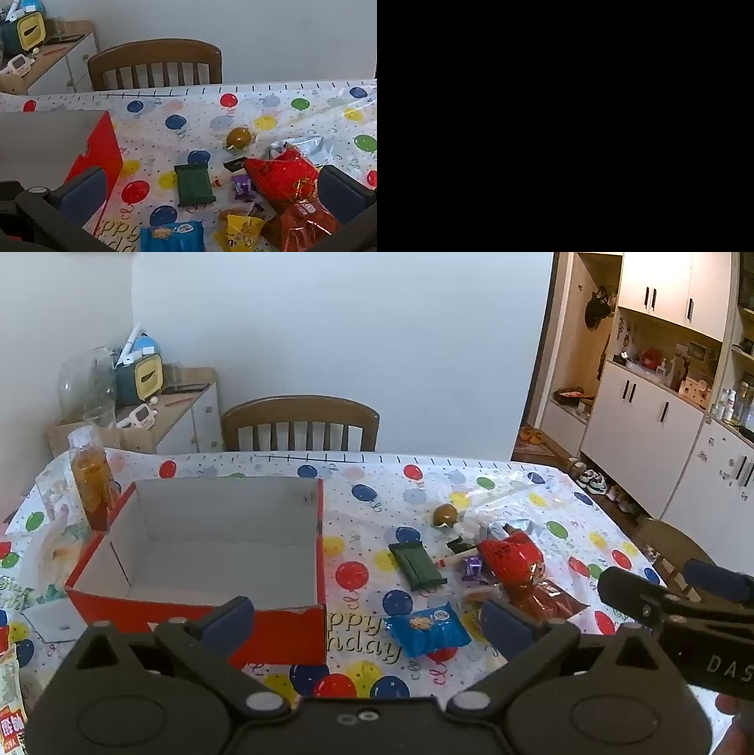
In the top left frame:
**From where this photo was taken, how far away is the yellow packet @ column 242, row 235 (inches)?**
13.9 inches

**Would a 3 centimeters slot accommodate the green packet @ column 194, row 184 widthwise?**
nope

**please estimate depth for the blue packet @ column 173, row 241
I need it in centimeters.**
35.3 centimeters

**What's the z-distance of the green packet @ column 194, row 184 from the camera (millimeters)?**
472 millimeters

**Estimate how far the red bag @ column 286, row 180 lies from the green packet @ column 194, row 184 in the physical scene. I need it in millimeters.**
142 millimeters

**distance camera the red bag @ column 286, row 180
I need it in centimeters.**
40.1 centimeters

